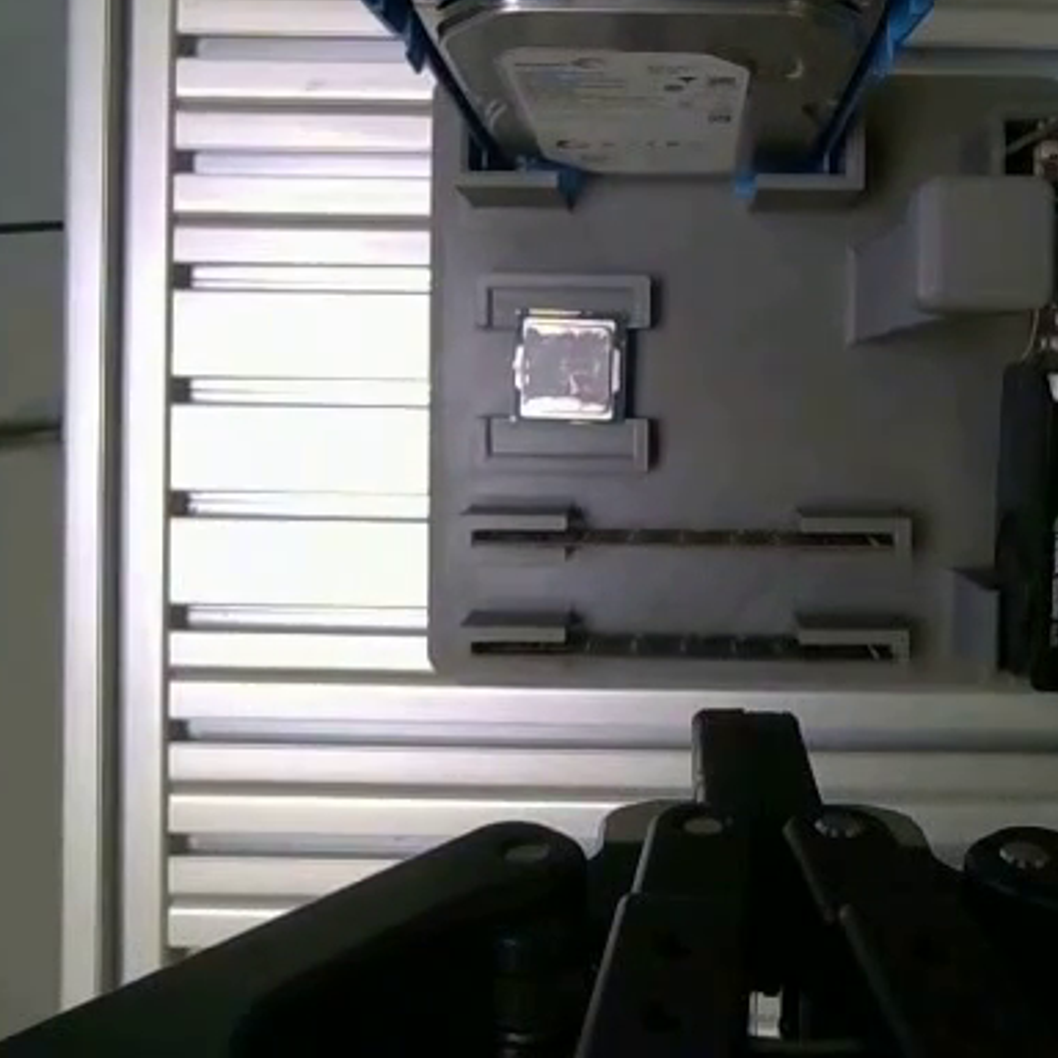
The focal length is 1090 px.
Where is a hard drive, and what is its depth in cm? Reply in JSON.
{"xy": [635, 45], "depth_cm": 24.3}
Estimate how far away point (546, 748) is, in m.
0.376
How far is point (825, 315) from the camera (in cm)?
36.7
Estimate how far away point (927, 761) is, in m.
0.374
